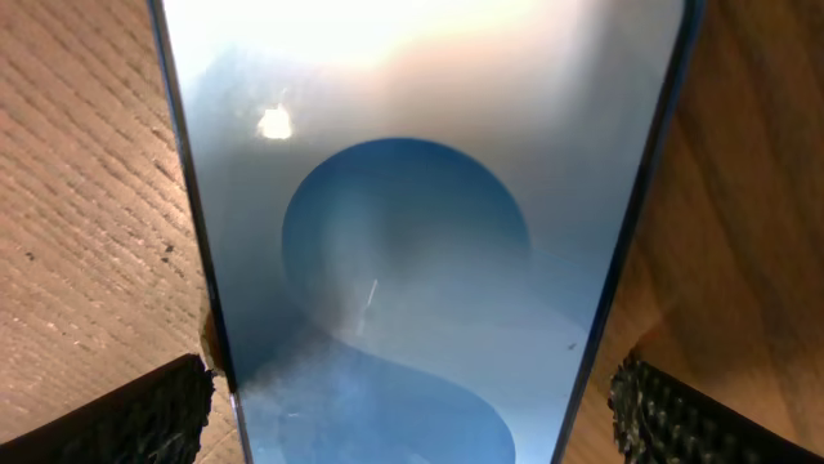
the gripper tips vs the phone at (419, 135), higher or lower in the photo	lower
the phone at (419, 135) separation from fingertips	2 inches
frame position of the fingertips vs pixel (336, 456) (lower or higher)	higher
